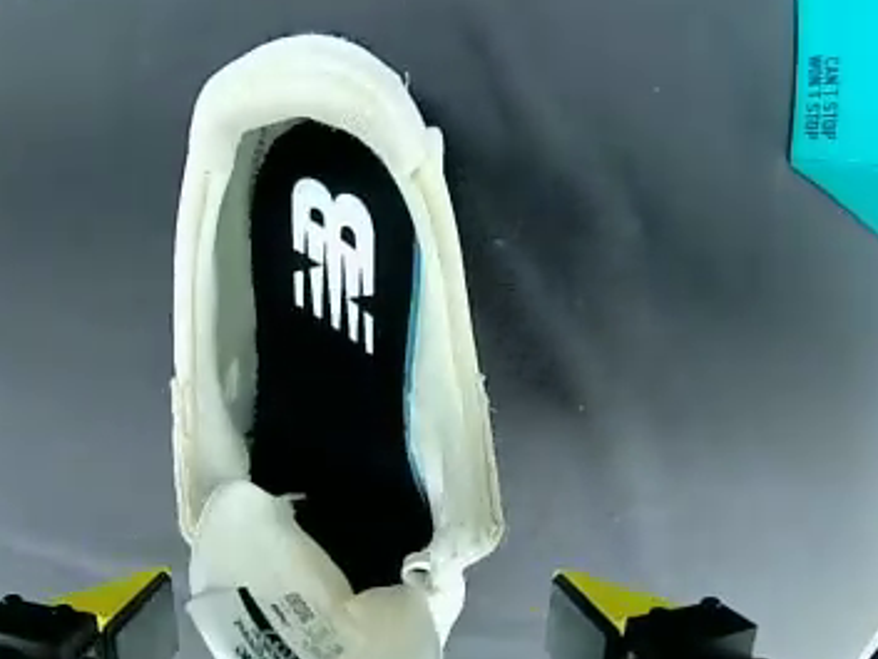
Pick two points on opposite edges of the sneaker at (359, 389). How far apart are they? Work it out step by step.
True span ~ 8.1 cm
Edge pixels: (176, 407), (480, 378)
Span in pixels = sqrt((480 - 176)**2 + (407 - 378)**2) = 305 px
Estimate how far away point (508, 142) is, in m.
0.19
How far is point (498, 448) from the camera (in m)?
0.24
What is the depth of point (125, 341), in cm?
21.2
